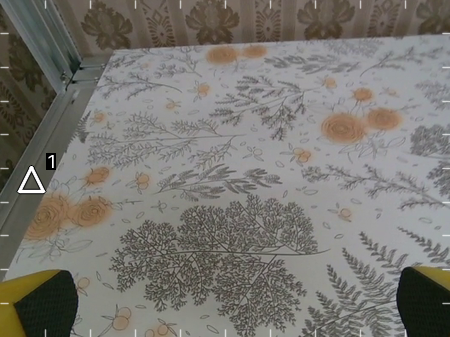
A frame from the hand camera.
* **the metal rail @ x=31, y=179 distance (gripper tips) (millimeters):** 310
